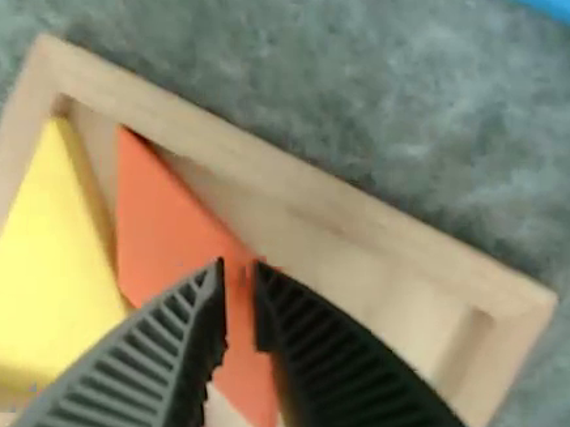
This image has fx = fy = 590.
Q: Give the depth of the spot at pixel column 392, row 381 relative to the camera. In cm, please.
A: Maybe 9.1 centimeters.
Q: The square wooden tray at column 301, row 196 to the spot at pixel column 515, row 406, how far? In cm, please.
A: Straight line: 6.3 centimeters.
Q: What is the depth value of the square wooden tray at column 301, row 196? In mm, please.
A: Somewhere near 116 millimeters.
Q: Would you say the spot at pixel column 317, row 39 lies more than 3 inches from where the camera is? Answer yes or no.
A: Yes.
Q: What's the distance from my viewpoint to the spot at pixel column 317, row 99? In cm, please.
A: That's 12.1 centimeters.
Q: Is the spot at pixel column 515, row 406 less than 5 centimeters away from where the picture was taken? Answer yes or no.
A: No.
